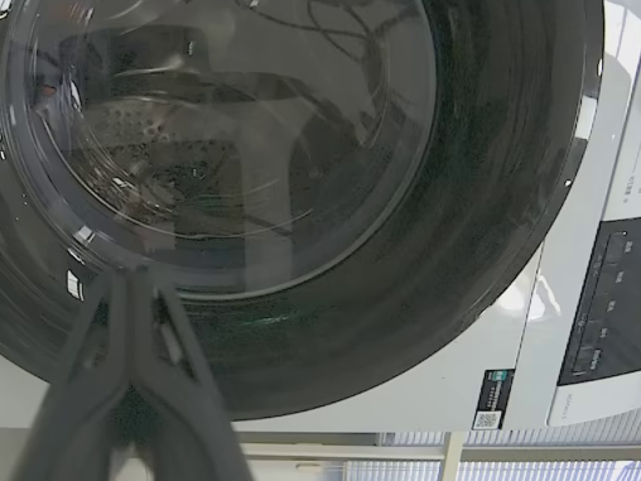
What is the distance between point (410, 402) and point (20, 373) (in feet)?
1.019

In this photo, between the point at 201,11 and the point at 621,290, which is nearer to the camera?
the point at 201,11

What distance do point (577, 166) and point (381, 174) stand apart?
0.110 meters

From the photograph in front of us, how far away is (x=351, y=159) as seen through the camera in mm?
427

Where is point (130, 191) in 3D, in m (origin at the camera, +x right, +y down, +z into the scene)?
(-0.134, -0.034, 0.423)

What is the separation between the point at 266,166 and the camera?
0.426 meters

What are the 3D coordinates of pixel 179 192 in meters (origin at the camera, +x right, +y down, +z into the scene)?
(-0.099, -0.033, 0.430)

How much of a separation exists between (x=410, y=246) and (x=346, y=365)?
96 millimetres

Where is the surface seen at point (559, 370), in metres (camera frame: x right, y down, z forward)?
(0.171, 0.095, 0.527)

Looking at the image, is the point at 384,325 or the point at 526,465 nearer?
the point at 384,325

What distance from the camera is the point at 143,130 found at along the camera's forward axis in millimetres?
406

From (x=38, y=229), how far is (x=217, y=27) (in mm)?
188

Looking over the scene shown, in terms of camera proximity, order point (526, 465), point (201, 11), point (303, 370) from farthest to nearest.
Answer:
point (526, 465) → point (303, 370) → point (201, 11)

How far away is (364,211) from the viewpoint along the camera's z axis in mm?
439

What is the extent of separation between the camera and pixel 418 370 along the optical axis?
0.503m

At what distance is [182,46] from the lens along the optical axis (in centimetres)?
38.5

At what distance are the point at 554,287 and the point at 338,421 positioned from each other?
0.189m

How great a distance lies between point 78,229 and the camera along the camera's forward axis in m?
0.425

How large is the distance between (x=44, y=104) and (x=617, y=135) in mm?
376

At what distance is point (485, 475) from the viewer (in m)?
1.728

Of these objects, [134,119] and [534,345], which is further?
[534,345]

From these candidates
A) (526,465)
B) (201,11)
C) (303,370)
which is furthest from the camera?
(526,465)

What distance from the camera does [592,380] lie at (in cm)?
54.4
